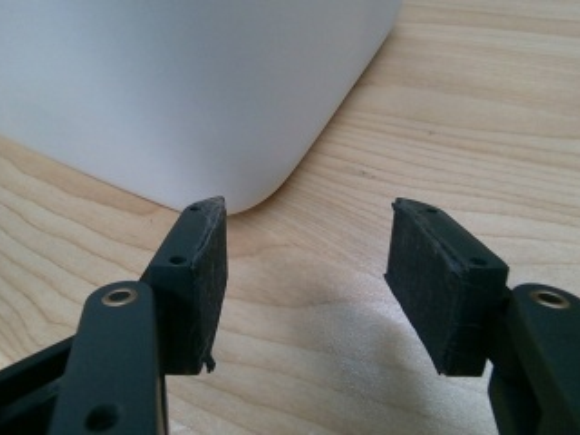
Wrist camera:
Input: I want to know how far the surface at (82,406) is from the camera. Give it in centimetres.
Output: Approx. 5 cm.
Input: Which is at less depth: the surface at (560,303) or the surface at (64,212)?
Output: The surface at (560,303).
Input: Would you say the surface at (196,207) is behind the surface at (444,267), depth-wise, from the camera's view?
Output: Yes.
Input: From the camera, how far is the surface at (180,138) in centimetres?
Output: Approx. 12 cm.
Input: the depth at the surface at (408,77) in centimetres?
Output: Approx. 19 cm.
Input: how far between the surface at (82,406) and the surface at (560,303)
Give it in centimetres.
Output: Approx. 8 cm.
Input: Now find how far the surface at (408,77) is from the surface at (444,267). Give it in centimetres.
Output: Approx. 14 cm.
